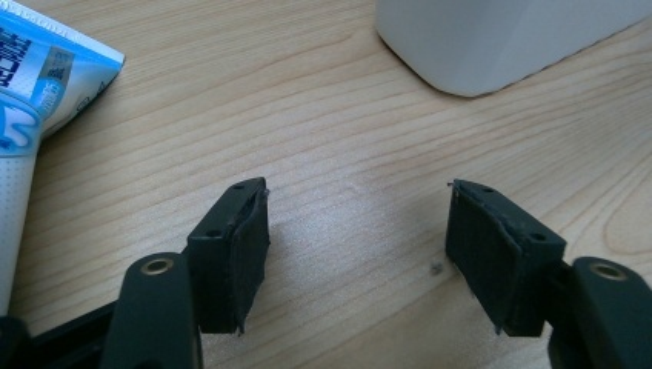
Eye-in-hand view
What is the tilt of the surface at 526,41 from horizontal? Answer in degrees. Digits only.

89

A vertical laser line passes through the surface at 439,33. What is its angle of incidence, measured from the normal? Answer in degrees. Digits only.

89

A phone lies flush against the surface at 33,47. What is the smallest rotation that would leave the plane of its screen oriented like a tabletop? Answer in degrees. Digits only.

46

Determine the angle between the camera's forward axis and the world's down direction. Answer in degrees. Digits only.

30

